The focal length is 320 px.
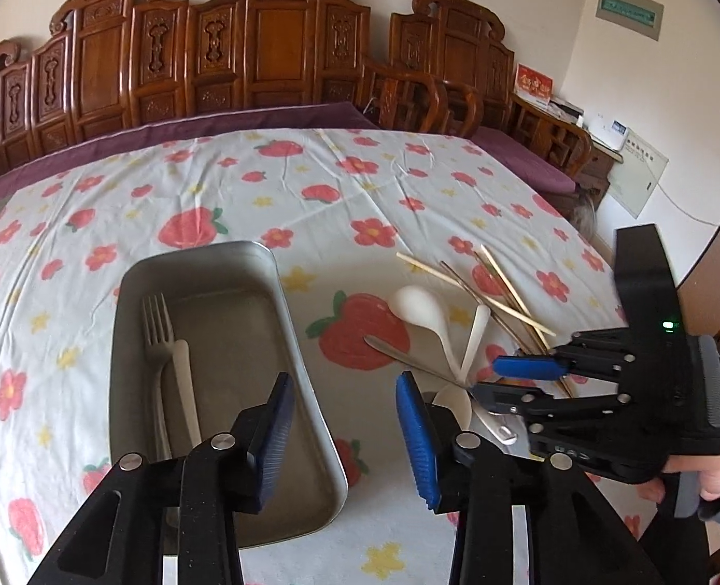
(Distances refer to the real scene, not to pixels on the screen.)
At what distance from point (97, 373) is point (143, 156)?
0.432 meters

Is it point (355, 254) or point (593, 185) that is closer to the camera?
point (355, 254)

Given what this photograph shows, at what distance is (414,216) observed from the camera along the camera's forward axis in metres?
0.403

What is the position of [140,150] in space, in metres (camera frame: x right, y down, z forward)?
(-0.409, -0.273, 0.453)

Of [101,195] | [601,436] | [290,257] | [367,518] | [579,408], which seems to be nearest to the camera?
[601,436]

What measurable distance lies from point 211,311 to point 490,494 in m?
0.247

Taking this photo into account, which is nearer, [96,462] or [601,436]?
[601,436]

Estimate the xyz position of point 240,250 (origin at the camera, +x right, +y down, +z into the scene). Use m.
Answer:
(-0.093, -0.033, 0.237)

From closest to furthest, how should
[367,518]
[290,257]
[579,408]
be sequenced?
[579,408]
[367,518]
[290,257]

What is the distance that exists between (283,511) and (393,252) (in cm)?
26.9

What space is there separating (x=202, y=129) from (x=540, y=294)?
3.237 ft

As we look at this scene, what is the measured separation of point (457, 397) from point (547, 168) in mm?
1201

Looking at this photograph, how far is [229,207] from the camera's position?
357mm

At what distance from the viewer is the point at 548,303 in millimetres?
335

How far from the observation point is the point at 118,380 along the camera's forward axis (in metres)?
0.147

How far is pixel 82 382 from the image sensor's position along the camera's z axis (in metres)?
0.177

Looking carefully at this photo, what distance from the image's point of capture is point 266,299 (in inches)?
10.47

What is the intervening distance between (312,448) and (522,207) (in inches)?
20.28

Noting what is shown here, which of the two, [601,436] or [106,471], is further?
[106,471]

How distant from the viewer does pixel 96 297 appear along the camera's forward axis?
0.234 meters

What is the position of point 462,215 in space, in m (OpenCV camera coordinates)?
(0.147, -0.111, 0.431)

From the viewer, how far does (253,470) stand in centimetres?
6.9

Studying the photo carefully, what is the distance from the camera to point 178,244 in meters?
0.300
